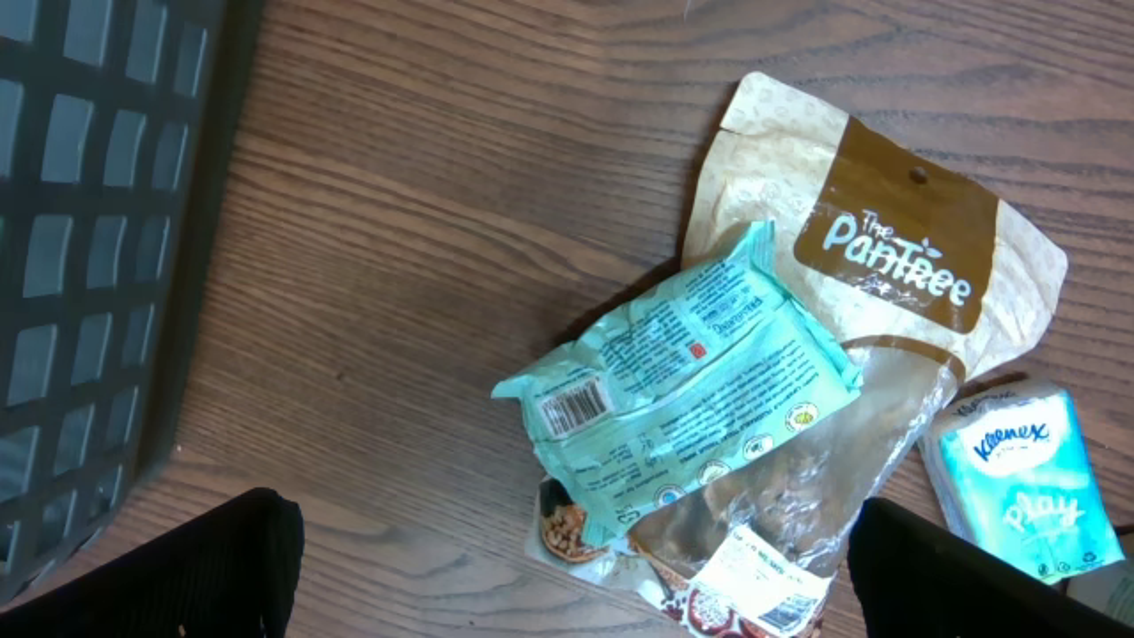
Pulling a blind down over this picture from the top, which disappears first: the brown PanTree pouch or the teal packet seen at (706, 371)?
The brown PanTree pouch
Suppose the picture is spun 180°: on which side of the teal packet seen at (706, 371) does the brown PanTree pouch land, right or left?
Left
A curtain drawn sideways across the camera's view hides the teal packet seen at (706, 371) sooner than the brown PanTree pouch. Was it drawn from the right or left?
Left
